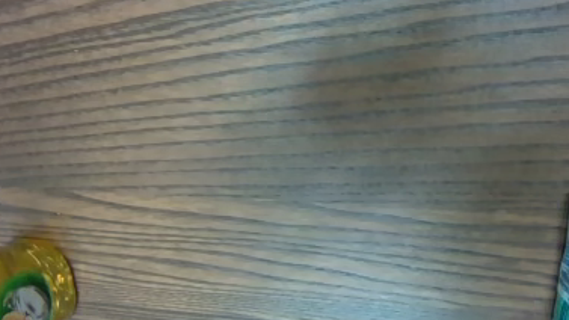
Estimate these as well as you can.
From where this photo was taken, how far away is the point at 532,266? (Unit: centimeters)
22.5 cm

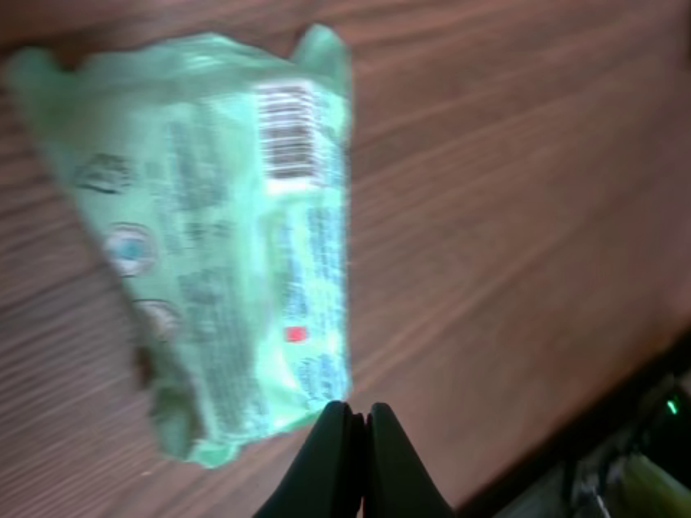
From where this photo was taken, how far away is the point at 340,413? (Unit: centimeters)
8.5 cm

